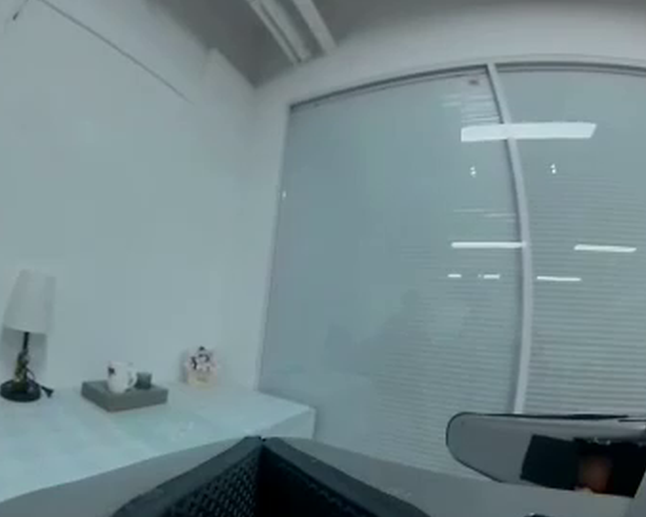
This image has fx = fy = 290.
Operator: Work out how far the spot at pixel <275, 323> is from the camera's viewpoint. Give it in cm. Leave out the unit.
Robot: 131.6
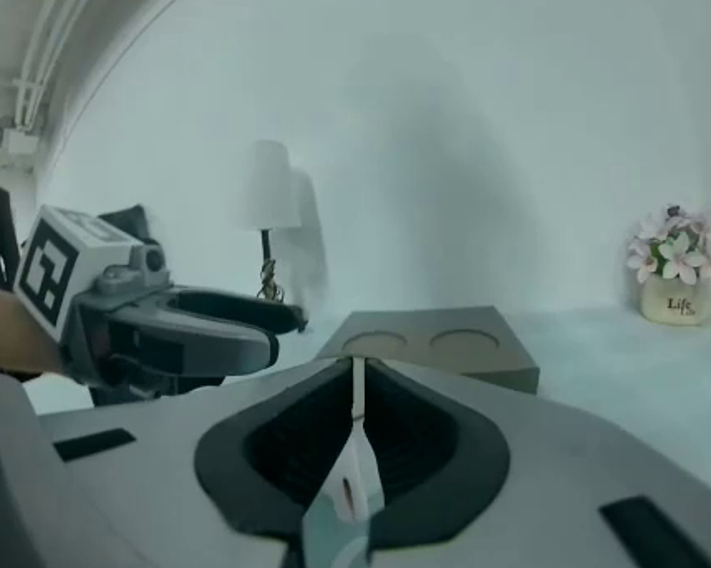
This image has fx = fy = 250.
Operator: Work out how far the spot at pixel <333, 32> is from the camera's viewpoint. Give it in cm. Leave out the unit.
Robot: 40.2
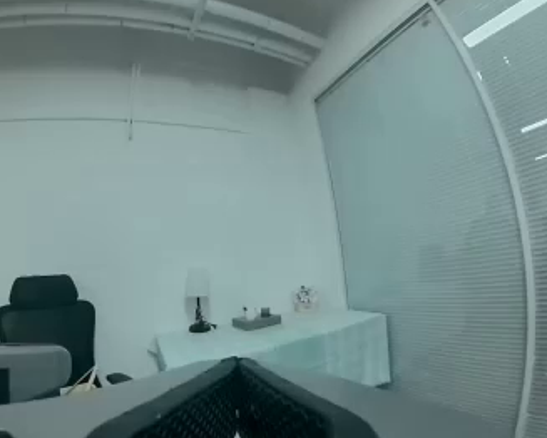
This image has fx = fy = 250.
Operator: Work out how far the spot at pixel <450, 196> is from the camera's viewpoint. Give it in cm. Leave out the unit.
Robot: 112.4
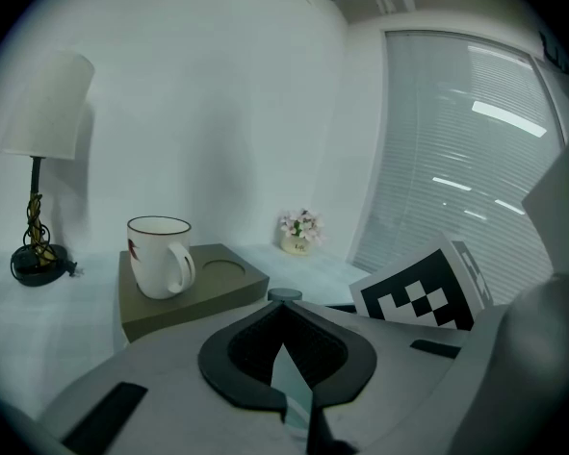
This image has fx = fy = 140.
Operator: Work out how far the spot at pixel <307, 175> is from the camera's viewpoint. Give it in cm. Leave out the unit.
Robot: 68.3
